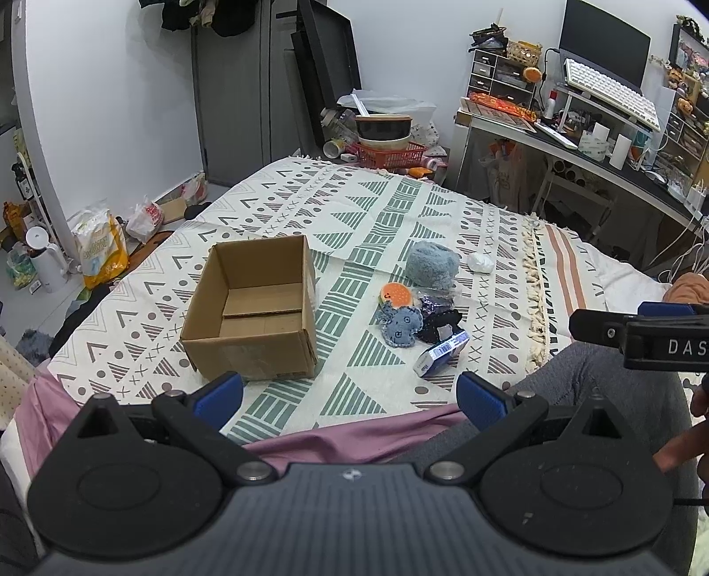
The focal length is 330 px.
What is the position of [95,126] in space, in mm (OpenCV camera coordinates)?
(-1079, -715, 935)

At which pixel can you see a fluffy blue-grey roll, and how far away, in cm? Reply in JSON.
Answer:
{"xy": [432, 264], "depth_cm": 49.4}

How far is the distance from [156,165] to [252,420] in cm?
155.8

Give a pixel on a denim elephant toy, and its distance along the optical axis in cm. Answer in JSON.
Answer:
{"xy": [401, 327], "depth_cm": 45.9}

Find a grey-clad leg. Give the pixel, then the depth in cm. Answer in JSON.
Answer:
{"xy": [576, 377], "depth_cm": 24.2}

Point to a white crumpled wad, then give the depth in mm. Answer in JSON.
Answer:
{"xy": [481, 262], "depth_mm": 574}

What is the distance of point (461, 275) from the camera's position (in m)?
0.583

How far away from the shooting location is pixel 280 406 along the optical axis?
38.4 centimetres

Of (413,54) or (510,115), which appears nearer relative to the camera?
(510,115)

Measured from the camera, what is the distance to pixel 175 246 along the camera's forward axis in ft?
2.006

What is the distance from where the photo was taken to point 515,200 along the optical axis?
1.027 m

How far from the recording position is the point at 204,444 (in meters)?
0.067

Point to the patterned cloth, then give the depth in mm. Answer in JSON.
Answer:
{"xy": [355, 213], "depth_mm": 711}

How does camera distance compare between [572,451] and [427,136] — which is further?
[427,136]

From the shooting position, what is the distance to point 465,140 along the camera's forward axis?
0.764 metres

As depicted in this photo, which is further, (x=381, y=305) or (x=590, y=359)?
(x=381, y=305)

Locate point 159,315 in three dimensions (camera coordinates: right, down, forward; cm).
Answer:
(-32.4, 3.3, 49.1)

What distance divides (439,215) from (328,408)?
504 mm

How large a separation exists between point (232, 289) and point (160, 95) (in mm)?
1376

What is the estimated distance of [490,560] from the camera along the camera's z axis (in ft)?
0.115

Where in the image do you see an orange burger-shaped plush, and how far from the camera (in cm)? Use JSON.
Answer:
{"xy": [395, 293], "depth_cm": 49.5}

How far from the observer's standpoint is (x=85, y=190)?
1.022m

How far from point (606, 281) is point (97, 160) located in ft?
6.078
